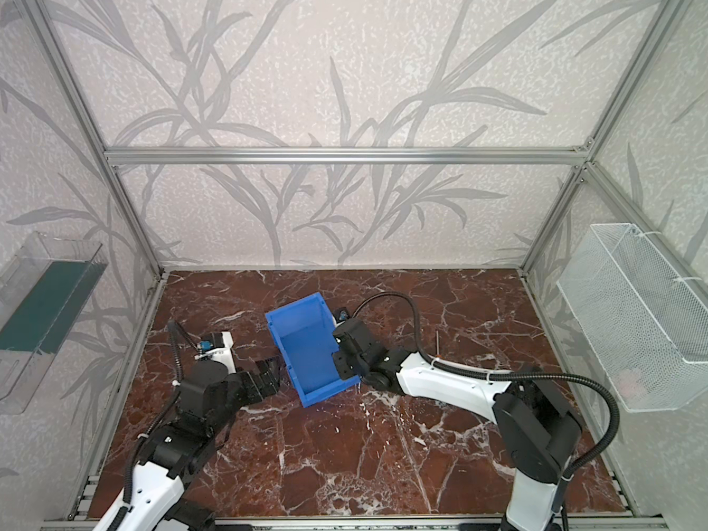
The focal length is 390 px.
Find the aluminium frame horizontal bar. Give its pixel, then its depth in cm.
(551, 155), 95.6 cm
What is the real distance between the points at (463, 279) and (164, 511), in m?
1.013
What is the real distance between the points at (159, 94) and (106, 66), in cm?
10.8
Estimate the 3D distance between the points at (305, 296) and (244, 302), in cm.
23.2
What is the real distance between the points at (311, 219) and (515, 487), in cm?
83.0
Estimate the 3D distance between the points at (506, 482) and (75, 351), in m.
1.001
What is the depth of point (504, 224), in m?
1.164
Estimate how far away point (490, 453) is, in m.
0.873
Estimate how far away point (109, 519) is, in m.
0.467
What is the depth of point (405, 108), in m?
0.902
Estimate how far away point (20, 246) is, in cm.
72.4
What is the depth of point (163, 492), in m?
0.501
